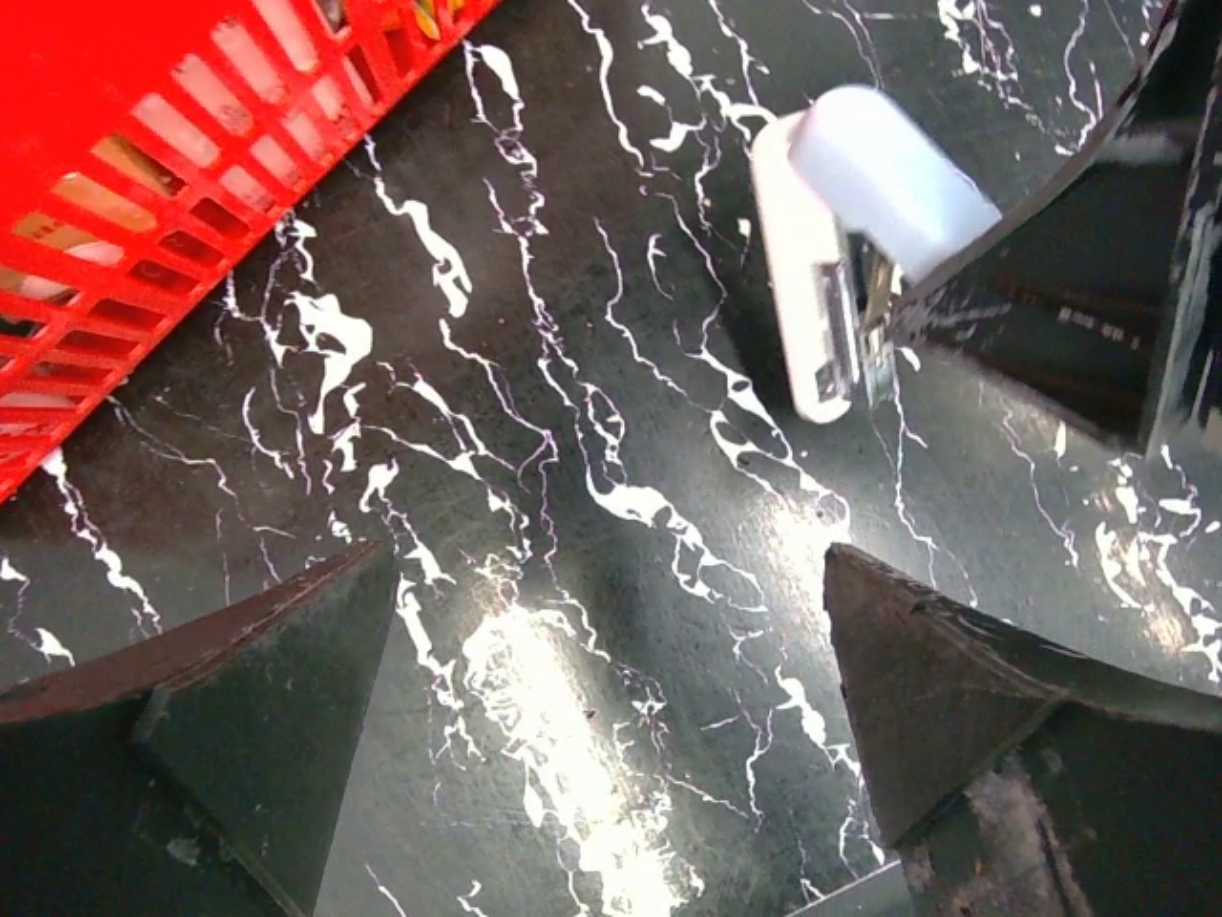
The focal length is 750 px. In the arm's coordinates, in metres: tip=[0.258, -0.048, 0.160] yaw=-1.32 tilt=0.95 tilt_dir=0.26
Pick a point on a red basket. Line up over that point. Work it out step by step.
Red basket: at (167, 128)
Spot straight below the gripper: (610, 544)
Error right in the image ≈ -0.129 m
Error up in the image ≈ 0.119 m
Image right, in the arm's axes = (cos(yaw), sin(yaw)) = (cos(-1.32), sin(-1.32)) = (0.248, -0.969)
Image up, in the arm's axes = (-sin(yaw), cos(yaw)) = (0.969, 0.248)
Move = error right × image right + error up × image up = -0.129 × (0.248, -0.969) + 0.119 × (0.969, 0.248) = (0.083, 0.155) m
Goal = tip + move = (0.258, -0.048) + (0.083, 0.155) = (0.341, 0.107) m
Distance to move = √(0.083² + 0.155²) = 0.176 m
Lined up already (within 0.02 m)? 0.176 ≥ 0.02, so no
